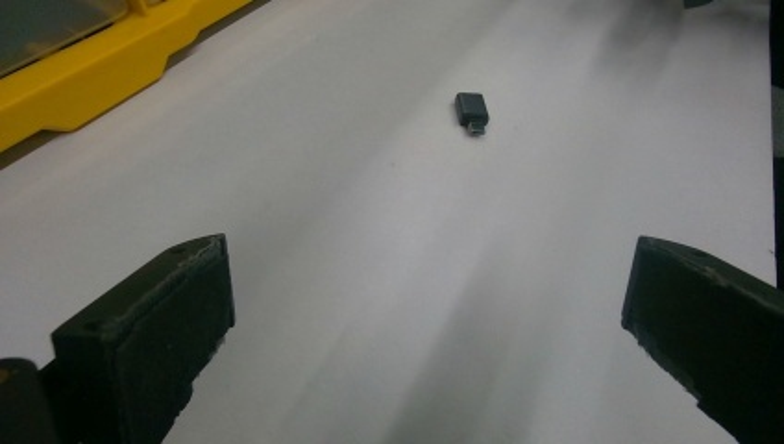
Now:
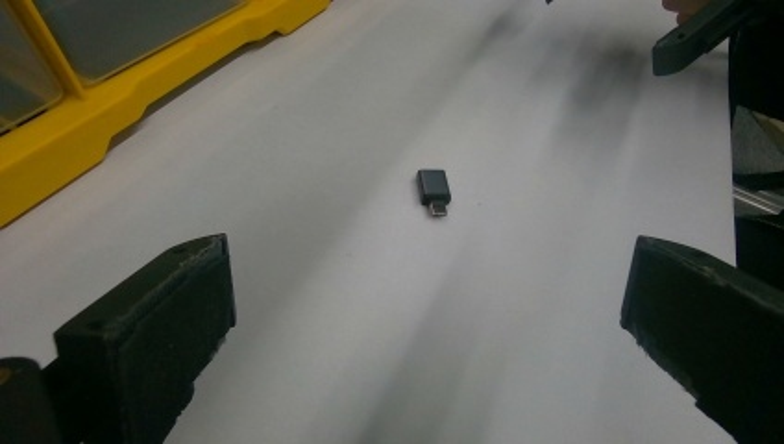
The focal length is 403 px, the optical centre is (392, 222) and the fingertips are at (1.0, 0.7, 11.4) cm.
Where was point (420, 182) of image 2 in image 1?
[459, 104]
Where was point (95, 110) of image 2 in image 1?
[154, 26]
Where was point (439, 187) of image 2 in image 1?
[477, 109]
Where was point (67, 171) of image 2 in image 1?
[129, 83]
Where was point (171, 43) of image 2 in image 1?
out of view
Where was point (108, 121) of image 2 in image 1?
[165, 39]
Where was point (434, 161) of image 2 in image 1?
[474, 84]
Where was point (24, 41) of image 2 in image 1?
out of view
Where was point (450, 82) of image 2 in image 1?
[488, 17]
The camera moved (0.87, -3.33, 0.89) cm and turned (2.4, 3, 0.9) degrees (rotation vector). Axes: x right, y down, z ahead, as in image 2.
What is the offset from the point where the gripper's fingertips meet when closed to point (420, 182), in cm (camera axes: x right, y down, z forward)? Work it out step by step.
In image 1: (459, 104)
Lens distortion: small
Corrected for the turn = (459, 104) rotated by (-2.4, -3, -0.9) degrees = (435, 122)
Shift in y = 122 - 182 = -60 px
Pixels from centre = 122 - 222 = -100 px
Depth = (focal length · move down - pixels from centre · move ahead) / shift = (403 · (-3.33) - (-100) · 0.89) / (-60) = (-1341.99 - (-89)) / (-60) = -1252.99 / (-60) = 20.9 cm
Right of the camera = (x - centre x) · depth / focal length = (420 - 392) · 20.9 / 403 = 1.5 cm
Down from the camera = (y - centre y) · depth / focal length = (182 - 222) · 20.9 / 403 = -2.1 cm
Offset = (right, down, depth) - fingertips = (1.5, -2.1, 20.9) - (1.0, 0.7, 11.4) = (0.5, -2.8, 9.5) cm
Would the fingertips close on that exact spot? no
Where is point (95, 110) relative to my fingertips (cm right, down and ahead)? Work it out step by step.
In image 1: (154, 26)
Lens distortion: small
Corrected for the turn = (154, 26) rotated by (-2.4, -3, -0.9) degrees = (127, 44)
Shift in y = 44 - 110 = -66 px
Pixels from centre = 44 - 222 = -178 px
Depth = (focal length · move down - pixels from centre · move ahead) / shift = (403 · (-3.33) - (-178) · 0.89) / (-66) = (-1341.99 - (-158.42)) / (-66) = -1183.57 / (-66) = 17.9 cm
Right of the camera ≈ -13.4 cm
Down from the camera ≈ -5.1 cm
Offset = (right, down, depth) - fingertips = (-13.4, -5.1, 17.9) - (1.0, 0.7, 11.4) = (-14.4, -5.8, 6.5) cm
Would the fingertips close on that exact spot? no
